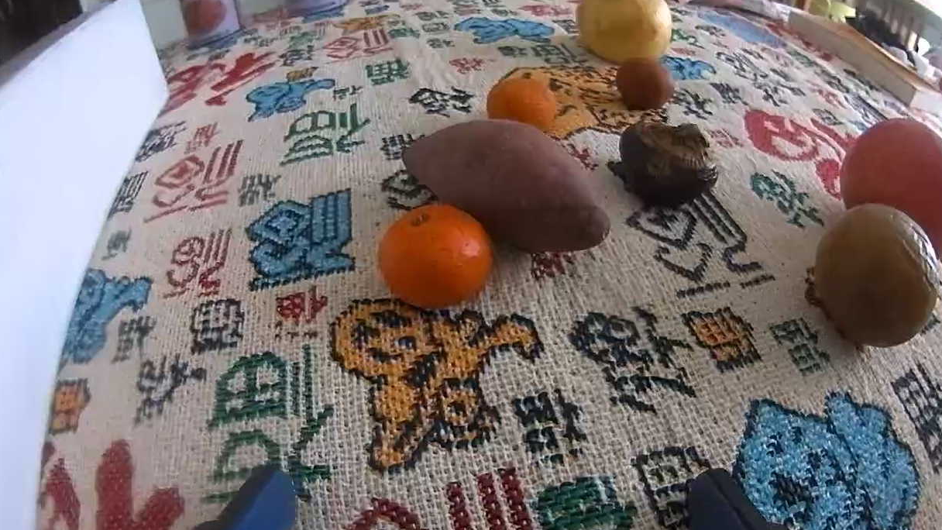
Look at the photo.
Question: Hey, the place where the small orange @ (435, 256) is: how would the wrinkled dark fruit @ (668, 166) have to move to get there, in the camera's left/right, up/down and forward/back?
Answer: Left by 3.3 inches, down by 1.7 inches, back by 1.2 inches.

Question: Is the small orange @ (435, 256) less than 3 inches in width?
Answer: Yep.

